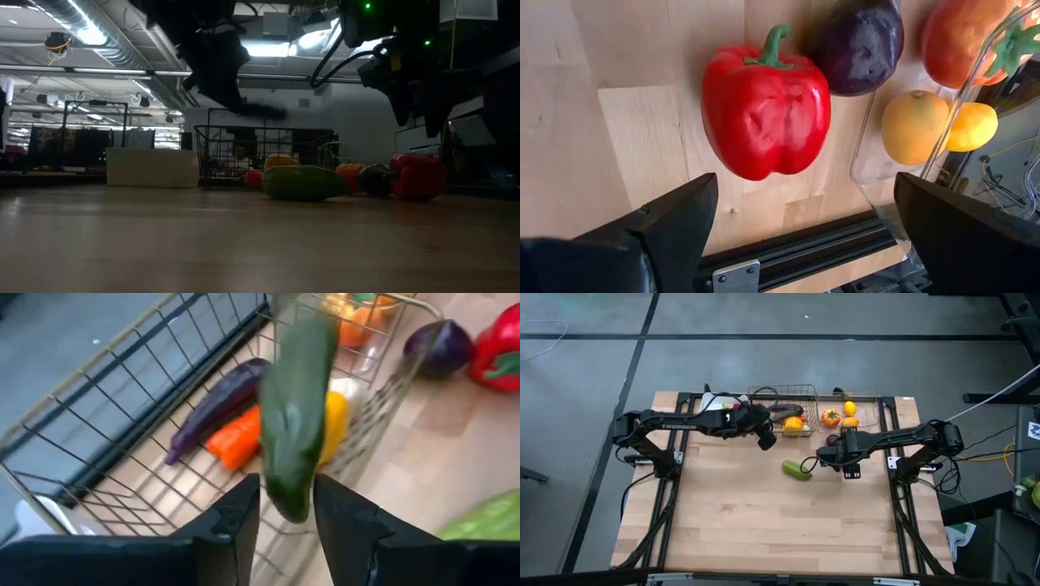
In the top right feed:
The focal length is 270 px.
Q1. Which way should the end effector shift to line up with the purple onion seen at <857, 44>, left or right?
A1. right

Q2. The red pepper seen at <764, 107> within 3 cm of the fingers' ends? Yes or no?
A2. No

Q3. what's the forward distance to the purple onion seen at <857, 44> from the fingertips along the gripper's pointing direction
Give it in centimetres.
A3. 8.0

